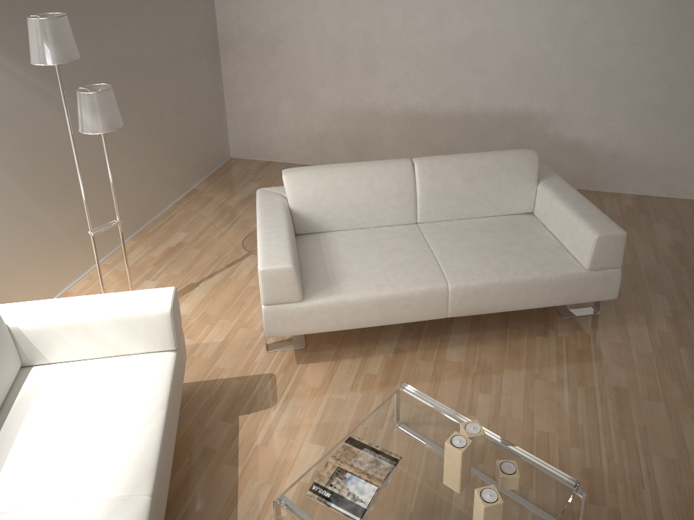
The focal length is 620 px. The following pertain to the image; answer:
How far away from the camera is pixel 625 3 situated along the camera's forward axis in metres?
3.99

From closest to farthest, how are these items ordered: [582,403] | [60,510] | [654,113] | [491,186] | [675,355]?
[60,510] < [582,403] < [675,355] < [491,186] < [654,113]

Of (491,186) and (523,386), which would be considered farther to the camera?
(491,186)

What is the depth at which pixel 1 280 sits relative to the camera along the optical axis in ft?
10.7

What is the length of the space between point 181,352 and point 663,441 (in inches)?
79.6

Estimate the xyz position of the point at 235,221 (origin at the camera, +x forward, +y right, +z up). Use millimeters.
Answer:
(4443, -800, 276)

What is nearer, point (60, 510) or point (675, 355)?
point (60, 510)

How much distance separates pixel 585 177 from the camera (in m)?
4.69

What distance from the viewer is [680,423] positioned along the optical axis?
2762 millimetres

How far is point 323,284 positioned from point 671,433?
62.8 inches

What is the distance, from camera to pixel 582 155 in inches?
181

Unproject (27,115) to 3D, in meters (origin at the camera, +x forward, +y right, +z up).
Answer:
(3.20, -1.69, 0.76)

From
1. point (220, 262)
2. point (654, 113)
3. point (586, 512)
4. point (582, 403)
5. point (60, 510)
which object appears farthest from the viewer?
point (654, 113)

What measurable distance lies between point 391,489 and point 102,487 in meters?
0.92

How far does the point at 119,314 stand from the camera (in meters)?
2.55

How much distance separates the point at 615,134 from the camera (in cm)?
446

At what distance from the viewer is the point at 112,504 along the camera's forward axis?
2.02 meters

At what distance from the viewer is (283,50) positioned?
4850mm

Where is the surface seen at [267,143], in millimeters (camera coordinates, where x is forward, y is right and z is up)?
(5333, -694, 1018)

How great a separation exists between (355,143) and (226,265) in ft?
5.70

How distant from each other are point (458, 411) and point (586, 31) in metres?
2.85

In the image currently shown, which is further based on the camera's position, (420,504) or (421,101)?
(421,101)

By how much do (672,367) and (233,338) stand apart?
214cm
